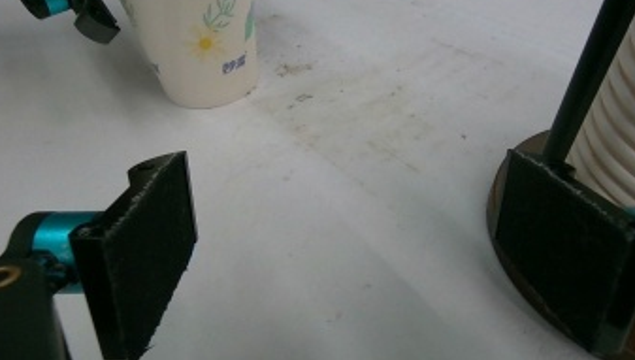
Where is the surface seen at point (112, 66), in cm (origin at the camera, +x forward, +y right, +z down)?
(25.5, -12.8, -7.0)

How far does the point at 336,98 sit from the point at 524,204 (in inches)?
5.42

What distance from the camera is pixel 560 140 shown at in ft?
0.359

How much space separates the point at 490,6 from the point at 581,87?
8.64 inches

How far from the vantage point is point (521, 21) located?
26.8cm

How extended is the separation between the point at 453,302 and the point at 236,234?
81 mm

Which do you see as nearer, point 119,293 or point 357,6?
point 119,293

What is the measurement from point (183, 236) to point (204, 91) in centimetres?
12.6

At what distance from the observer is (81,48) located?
0.276 metres

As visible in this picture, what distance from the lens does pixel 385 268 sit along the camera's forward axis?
0.462ft

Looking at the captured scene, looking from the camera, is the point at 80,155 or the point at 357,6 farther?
the point at 357,6

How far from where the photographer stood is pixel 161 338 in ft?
0.415

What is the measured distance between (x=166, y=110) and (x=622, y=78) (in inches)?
7.62

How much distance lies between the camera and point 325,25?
28.0cm

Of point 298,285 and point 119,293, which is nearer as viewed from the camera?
point 119,293

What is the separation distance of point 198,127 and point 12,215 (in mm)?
88

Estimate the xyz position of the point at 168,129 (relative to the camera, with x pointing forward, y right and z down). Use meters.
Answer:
(0.206, -0.075, -0.025)

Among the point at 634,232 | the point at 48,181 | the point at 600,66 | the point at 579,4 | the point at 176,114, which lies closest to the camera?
the point at 634,232

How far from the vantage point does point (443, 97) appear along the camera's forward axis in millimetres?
212

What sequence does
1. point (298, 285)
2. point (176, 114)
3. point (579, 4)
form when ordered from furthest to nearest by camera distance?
point (579, 4) > point (176, 114) > point (298, 285)

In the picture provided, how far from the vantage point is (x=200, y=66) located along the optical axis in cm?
19.9

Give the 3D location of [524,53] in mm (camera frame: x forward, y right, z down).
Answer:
(240, 119, -72)

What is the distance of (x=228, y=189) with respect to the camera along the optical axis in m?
0.173
